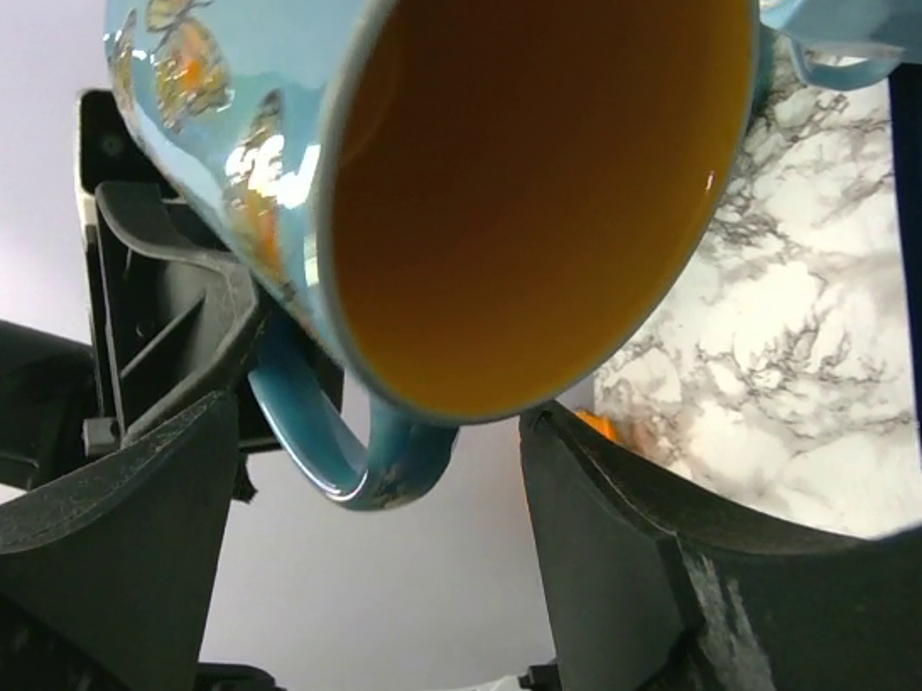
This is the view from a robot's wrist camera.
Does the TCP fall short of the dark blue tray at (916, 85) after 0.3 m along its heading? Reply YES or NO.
NO.

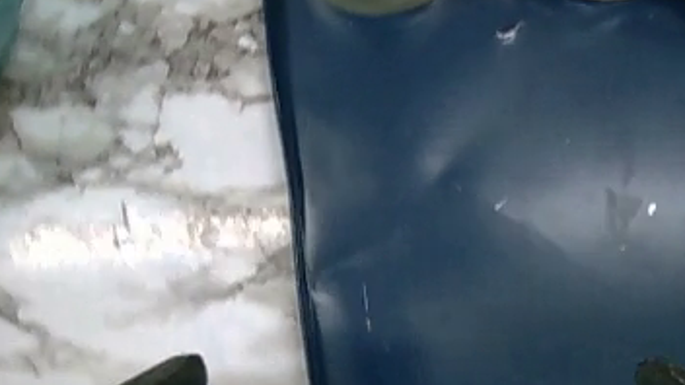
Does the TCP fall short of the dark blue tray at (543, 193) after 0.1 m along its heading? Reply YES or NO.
YES.

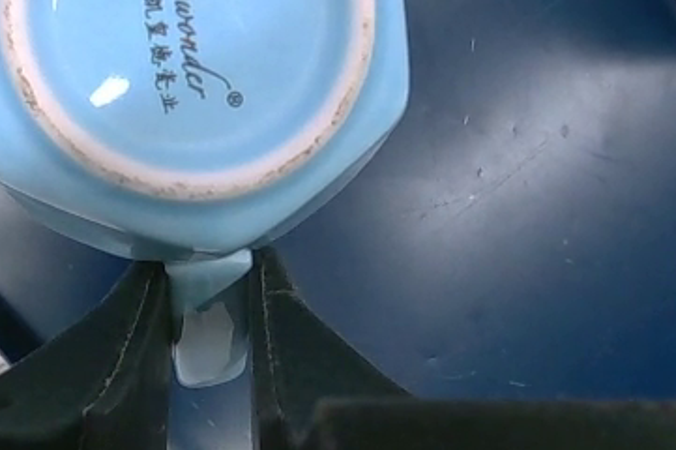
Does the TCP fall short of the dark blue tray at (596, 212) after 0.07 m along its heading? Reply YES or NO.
NO.

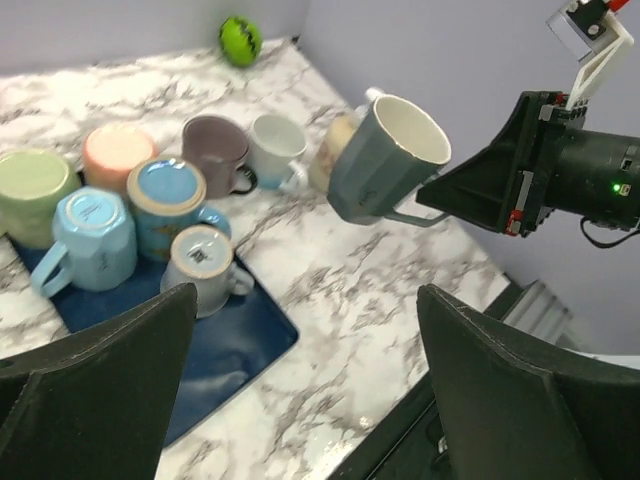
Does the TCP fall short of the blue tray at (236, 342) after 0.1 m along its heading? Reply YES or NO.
YES.

